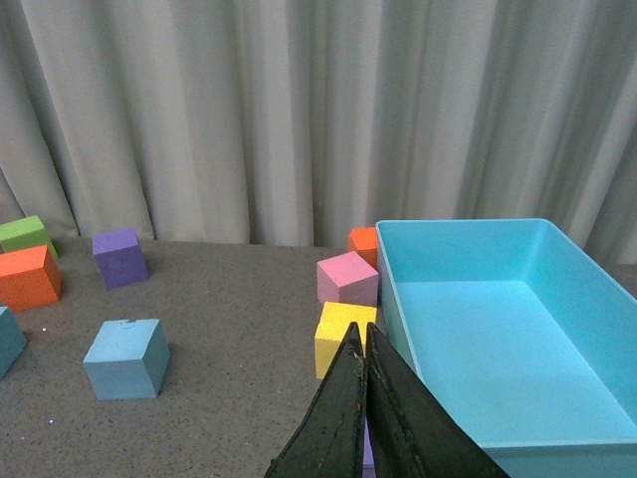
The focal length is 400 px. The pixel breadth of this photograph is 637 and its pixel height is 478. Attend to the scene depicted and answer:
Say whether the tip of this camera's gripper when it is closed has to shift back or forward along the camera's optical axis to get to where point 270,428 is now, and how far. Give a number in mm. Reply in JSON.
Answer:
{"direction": "forward", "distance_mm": 285}

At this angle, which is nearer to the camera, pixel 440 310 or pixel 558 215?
pixel 440 310

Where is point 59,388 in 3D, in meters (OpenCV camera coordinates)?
(-0.283, 0.158, 0.427)

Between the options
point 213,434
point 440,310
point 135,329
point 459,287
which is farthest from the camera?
point 459,287

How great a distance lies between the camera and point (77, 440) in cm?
37.5

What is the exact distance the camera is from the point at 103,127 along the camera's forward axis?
22.88 inches

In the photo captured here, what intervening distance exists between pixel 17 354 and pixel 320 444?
549 millimetres

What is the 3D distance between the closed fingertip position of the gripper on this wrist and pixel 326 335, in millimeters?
314

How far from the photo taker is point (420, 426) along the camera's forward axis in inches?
2.59

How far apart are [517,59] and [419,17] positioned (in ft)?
0.501

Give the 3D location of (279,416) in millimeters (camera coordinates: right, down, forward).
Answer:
(-40, 173, 396)

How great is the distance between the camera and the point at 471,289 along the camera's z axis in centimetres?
57.4

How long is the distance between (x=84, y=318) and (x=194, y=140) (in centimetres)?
29.0

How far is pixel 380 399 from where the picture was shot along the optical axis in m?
0.076

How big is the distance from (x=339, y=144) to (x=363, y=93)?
0.092 meters

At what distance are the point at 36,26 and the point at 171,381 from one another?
0.485 meters

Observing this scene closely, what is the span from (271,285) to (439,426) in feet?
1.744

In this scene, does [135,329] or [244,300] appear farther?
[244,300]

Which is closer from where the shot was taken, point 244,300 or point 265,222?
point 244,300

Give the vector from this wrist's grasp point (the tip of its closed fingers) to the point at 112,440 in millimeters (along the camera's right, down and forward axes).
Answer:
(-204, 165, 274)

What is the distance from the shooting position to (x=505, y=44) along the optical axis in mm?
548

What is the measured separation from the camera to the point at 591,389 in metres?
0.420

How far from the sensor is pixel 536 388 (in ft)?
1.385

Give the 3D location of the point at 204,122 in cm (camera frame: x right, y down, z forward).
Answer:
(-16.6, -17.6, 57.5)

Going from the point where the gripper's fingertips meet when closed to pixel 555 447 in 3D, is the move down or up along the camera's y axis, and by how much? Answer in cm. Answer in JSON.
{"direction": "down", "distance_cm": 11.5}

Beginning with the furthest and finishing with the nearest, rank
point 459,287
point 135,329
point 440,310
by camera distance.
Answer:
1. point 459,287
2. point 440,310
3. point 135,329

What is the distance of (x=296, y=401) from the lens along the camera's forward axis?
1.351 ft
